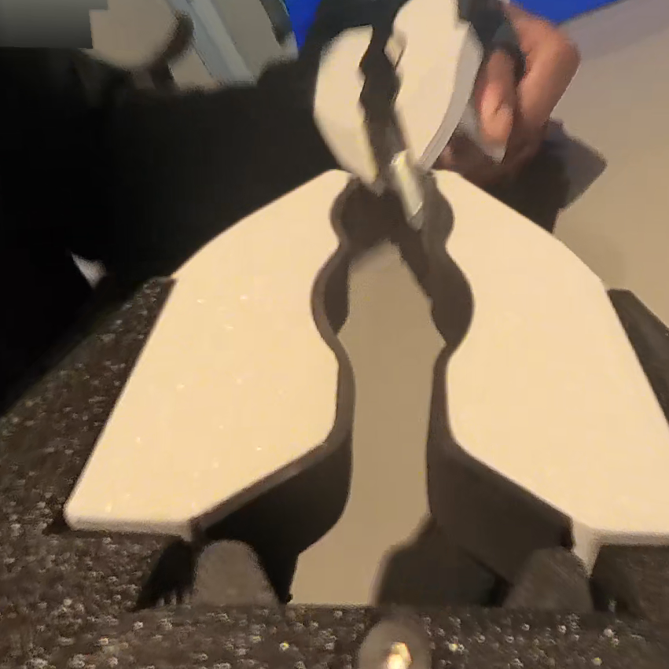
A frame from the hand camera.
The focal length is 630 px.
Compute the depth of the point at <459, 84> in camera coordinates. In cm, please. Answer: It's roughly 19.5 cm from the lens.
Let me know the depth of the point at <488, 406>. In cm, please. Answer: The depth is 7.5 cm.
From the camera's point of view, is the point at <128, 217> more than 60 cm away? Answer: Nope
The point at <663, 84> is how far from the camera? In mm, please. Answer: I'd say 310 mm.
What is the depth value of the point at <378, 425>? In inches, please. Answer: The depth is 9.5 in.
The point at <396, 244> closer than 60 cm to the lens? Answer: Yep
